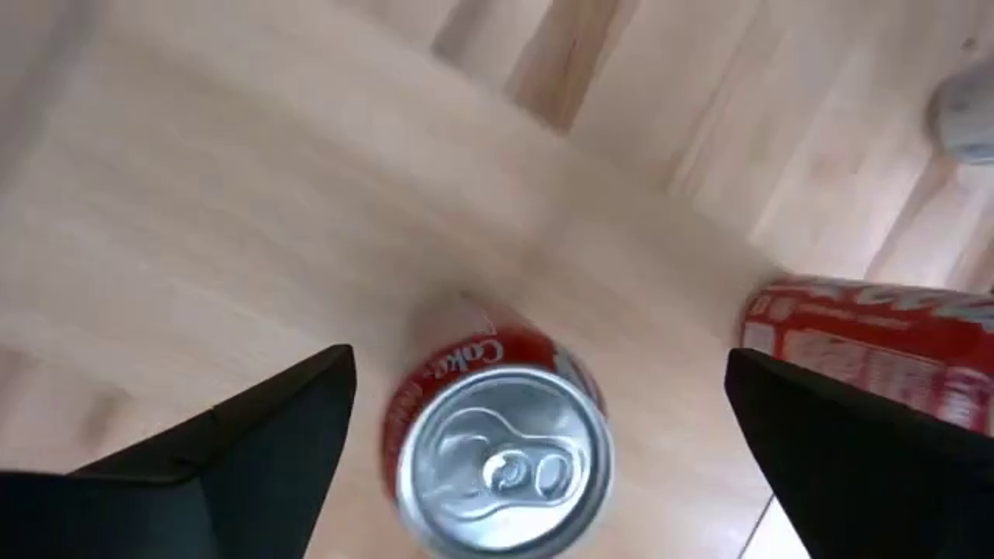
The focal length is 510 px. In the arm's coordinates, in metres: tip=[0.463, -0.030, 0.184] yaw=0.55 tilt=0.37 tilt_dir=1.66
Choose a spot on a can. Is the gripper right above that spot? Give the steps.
Can: pixel (499, 449)
Spot straight below the gripper: (532, 351)
Offset right in the image ≈ -0.009 m
Offset up in the image ≈ -0.024 m
Image right, in the arm's axes = (cos(yaw), sin(yaw)) = (cos(0.55), sin(0.55)) = (0.853, 0.523)
Image up, in the arm's axes = (-sin(yaw), cos(yaw)) = (-0.523, 0.853)
Move = offset right * image right + offset up * image up = -0.009 * (0.853, 0.523) + (-0.024) * (-0.523, 0.853) = (0.005, -0.025) m
New position = tip + move = (0.463, -0.030) + (0.005, -0.025) = (0.468, -0.055) m
Distance to move = sqrt(0.005^2 + (-0.025)^2) = 0.025 m
Lined up (within 0.02 m)? 0.025 >= 0.02, so no
